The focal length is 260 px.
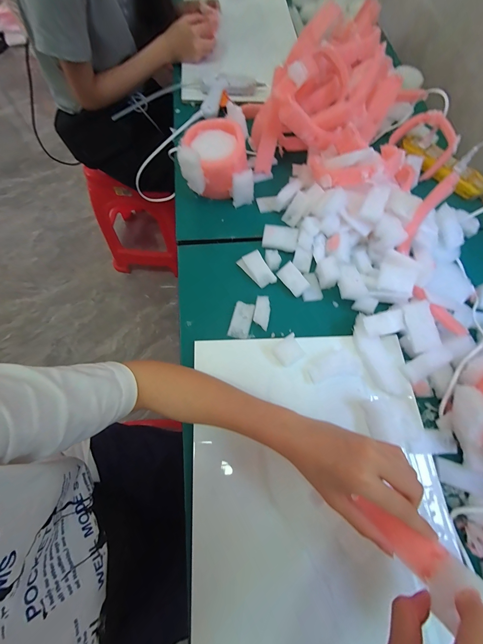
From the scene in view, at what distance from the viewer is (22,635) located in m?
0.207

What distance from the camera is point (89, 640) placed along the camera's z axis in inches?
9.20

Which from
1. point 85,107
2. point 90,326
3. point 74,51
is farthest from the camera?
point 90,326

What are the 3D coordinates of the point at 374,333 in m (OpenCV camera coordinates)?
(0.181, 0.016, 0.360)

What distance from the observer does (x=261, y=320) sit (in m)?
0.384

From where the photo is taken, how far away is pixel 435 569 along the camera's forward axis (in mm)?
194

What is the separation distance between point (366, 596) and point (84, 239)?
1.573m

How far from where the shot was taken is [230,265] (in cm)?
43.3

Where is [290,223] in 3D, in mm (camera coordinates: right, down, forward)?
(86, -174, 464)

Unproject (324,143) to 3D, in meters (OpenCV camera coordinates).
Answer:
(0.140, -0.302, 0.446)

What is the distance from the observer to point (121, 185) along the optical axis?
2.840 ft

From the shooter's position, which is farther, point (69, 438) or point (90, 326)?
point (90, 326)

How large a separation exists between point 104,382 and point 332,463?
0.756 ft

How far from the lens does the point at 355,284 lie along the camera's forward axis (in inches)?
15.07

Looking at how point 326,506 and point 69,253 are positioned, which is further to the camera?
point 69,253

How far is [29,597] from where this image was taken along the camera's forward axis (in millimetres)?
222

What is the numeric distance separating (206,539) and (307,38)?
0.760 metres

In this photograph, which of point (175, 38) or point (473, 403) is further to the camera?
point (175, 38)

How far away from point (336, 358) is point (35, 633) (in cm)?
39.0

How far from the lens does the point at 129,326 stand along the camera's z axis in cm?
116.9

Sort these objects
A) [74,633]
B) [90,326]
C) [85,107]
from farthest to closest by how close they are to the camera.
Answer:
1. [90,326]
2. [85,107]
3. [74,633]

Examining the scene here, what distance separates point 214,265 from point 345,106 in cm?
31.0

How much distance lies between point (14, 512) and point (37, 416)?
0.074 m
